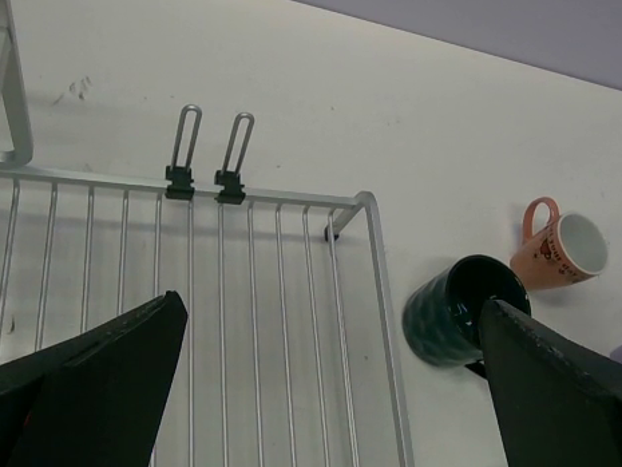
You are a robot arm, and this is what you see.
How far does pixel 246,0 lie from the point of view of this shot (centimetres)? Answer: 59
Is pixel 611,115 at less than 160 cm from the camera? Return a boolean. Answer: true
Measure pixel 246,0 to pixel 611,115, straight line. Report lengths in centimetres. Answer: 57
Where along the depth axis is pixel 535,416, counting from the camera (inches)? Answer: 4
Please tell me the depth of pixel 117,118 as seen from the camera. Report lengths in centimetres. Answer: 48
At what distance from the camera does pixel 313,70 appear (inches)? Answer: 23
